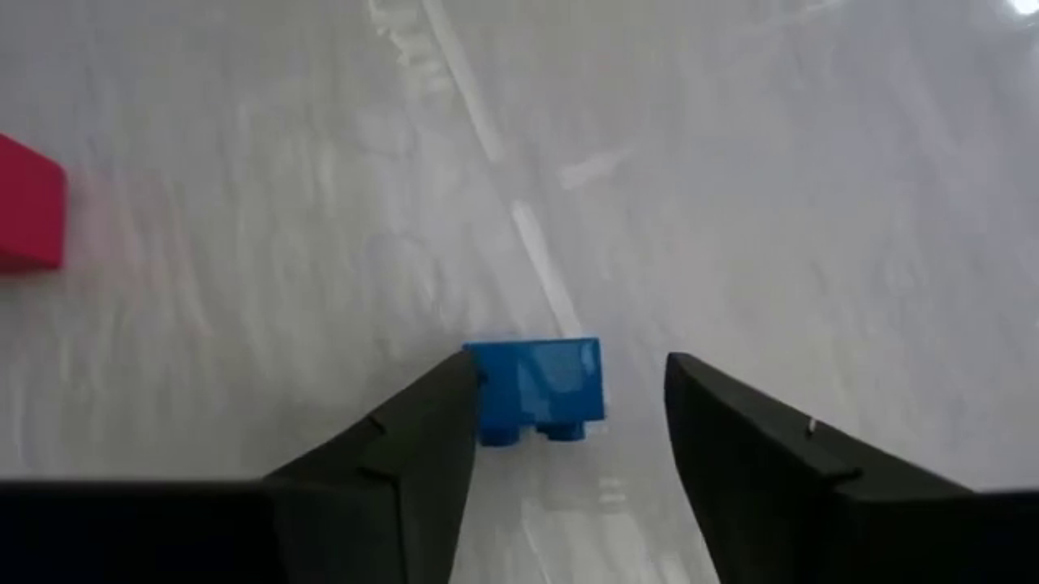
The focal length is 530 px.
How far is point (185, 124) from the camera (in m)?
0.158
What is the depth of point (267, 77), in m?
0.164
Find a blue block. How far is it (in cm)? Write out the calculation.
Pixel: (536, 390)
Edge pixels: (532, 341), (539, 430)
Apparent size = sqrt((539 - 532)^2 + (430 - 341)^2) = 89 px
Actual size: about 2.0 cm
Distance = focal length * actual size / apparent size = 530 * 2.0 / 89 = 11.9 cm
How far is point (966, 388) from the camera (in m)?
0.177
